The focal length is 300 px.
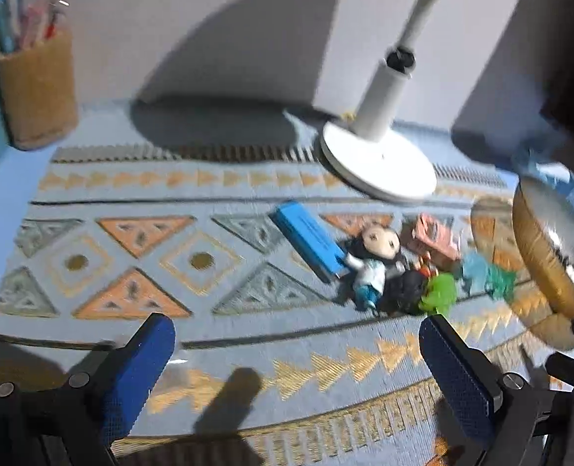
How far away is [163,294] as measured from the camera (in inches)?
7.60

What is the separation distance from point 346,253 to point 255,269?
72mm

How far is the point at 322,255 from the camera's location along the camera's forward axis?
0.234 metres

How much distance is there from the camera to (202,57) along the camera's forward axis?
12.32 inches

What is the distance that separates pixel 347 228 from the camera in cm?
27.8

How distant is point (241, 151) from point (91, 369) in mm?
254

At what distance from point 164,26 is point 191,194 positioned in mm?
210

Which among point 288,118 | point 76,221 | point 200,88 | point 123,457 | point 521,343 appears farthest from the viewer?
point 288,118

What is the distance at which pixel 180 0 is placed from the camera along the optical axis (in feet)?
0.814

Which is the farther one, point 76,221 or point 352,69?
point 352,69

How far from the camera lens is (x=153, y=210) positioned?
0.780 ft

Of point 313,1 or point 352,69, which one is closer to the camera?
point 313,1

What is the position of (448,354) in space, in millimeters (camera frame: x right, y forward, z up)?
(52, 82, -39)

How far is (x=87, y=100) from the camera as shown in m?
0.303

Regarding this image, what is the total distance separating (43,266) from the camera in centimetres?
17.5

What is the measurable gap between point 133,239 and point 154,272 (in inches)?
1.41

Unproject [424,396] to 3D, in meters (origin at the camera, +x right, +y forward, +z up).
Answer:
(0.100, 0.182, -0.120)

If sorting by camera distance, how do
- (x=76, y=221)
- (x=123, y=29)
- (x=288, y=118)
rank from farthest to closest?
(x=288, y=118) > (x=123, y=29) > (x=76, y=221)

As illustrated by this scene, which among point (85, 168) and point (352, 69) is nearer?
point (85, 168)

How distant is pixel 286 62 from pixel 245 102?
76mm

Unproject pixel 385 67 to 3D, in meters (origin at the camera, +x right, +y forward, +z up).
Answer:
(0.113, 0.300, 0.192)

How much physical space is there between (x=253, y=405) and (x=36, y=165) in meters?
0.308

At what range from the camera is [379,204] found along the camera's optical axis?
1.031ft
